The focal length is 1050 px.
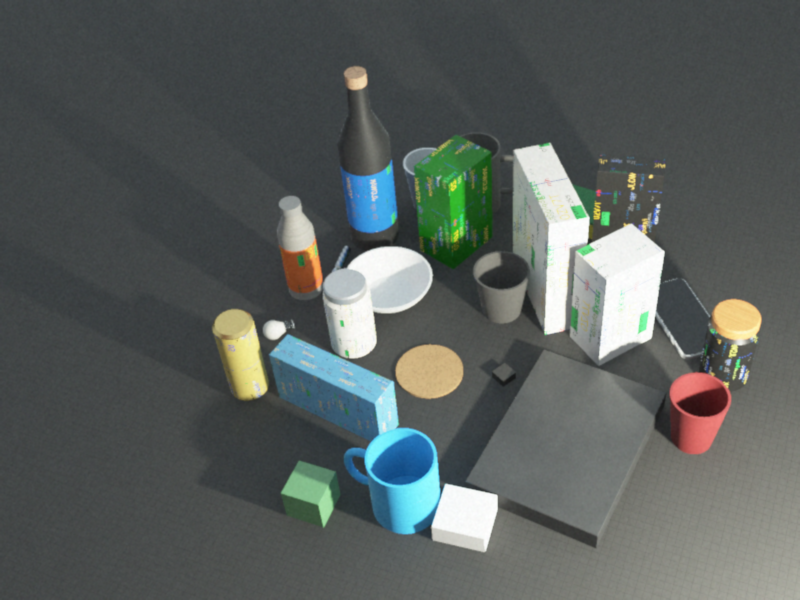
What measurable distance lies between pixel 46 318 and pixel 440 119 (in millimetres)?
744

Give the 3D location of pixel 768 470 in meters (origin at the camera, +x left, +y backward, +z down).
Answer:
(-0.456, -1.303, 0.211)

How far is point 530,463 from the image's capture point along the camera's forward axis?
1301 mm

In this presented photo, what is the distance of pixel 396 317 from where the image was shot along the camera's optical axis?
60.12 inches

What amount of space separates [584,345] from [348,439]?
1.148ft

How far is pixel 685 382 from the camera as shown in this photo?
1.311m

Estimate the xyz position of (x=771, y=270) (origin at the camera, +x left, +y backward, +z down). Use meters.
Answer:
(-0.543, -1.538, -0.043)

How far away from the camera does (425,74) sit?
194.7cm

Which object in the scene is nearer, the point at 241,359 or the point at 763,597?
the point at 763,597

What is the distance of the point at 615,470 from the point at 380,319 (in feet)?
1.375

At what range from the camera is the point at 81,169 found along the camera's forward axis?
1.823m

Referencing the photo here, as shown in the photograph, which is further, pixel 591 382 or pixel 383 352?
pixel 383 352

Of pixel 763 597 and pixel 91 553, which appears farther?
pixel 91 553

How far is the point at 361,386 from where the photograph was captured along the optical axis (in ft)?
4.348

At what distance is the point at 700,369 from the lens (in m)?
1.399

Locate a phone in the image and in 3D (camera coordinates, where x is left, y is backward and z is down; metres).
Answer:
(682, 317), at (-0.396, -1.476, 0.025)

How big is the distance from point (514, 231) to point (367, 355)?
28.5cm

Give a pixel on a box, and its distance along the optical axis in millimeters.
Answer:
(464, 517), 1251 millimeters

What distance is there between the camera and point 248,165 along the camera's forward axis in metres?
1.797
